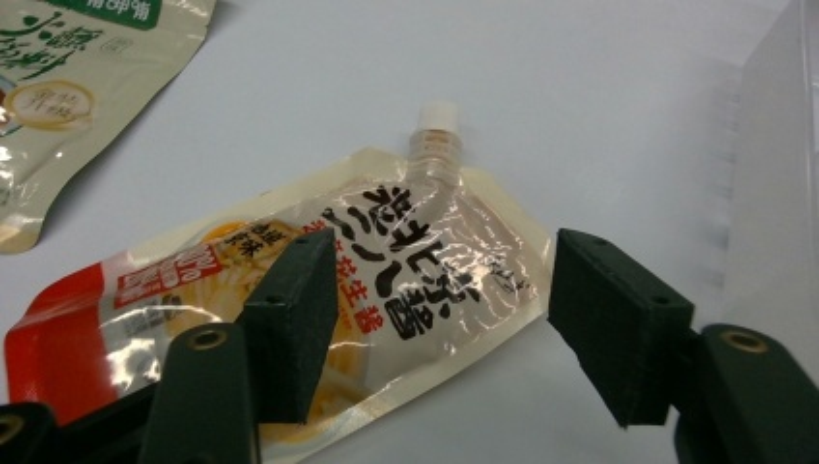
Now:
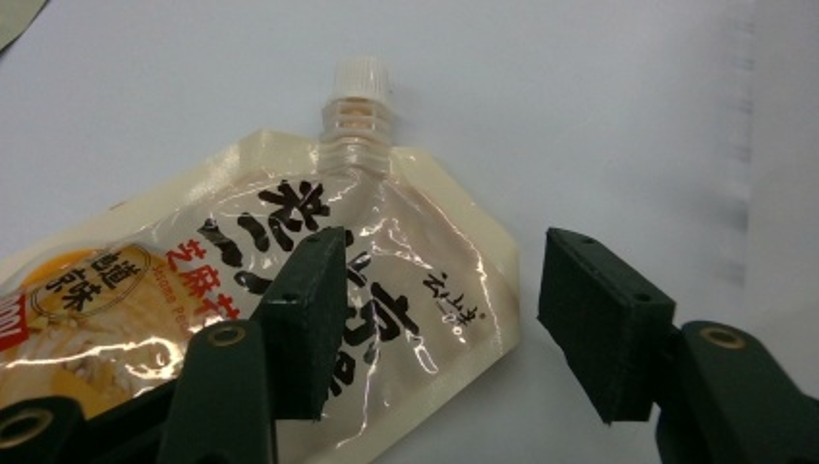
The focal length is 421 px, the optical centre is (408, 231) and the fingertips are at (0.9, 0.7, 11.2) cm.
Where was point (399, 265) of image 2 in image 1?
[464, 249]
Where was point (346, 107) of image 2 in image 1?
[430, 136]
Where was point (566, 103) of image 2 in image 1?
[590, 145]
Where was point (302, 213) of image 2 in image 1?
[393, 209]
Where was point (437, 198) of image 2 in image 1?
[494, 205]
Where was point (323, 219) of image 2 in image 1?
[410, 214]
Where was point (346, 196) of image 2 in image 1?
[430, 197]
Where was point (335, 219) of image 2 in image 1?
[419, 215]
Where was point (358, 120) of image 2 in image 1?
[438, 146]
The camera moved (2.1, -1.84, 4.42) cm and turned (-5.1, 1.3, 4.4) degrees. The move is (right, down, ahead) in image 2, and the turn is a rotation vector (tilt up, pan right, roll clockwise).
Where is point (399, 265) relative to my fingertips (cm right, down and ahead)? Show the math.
Match in image 1: (464, 249)
Lens distortion: small
Corrected for the turn = (464, 249) rotated by (5.1, -1.3, -4.4) degrees = (454, 208)
Shift in y = 208 − 265 = -57 px
Pixels from centre = 208 − 231 = -23 px
Depth = (focal length × move down − pixels from centre × move ahead) / shift = (421 × (-1.84) − (-23) × 4.42) / (-57) = (-774.64 − (-101.66)) / (-57) = -672.98 / (-57) = 11.8 cm
Right of the camera = (x − centre x) × depth / focal length = (399 − 408) × 11.8 / 421 = -0.3 cm
Down from the camera = (y − centre y) × depth / focal length = (265 − 231) × 11.8 / 421 = 1.0 cm
From the fingertips = (right, down, depth) − fingertips = (-0.3, 1.0, 11.8) − (0.9, 0.7, 11.2) = (-1.2, 0.3, 0.6) cm
Between the fingers? yes
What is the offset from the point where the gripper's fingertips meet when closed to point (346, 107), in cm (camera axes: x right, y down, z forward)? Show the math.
Match in image 1: (430, 136)
Lens distortion: small
Corrected for the turn = (430, 136) rotated by (5.1, -1.3, -4.4) degrees = (412, 95)
Shift in x = 412 − 346 = 66 px
Pixels from centre = 412 − 408 = 4 px
Depth = (focal length × move right − pixels from centre × move ahead) / shift = (421 × 2.1 − 4 × 4.42) / 66 = (884.1 − 17.68) / 66 = 866.42 / 66 = 13.1 cm
Right of the camera = (x − centre x) × depth / focal length = (346 − 408) × 13.1 / 421 = -1.9 cm
Down from the camera = (y − centre y) × depth / focal length = (107 − 231) × 13.1 / 421 = -3.9 cm
From the fingertips = (right, down, depth) − fingertips = (-1.9, -3.9, 13.1) − (0.9, 0.7, 11.2) = (-2.8, -4.6, 1.9) cm
Between the fingers? no
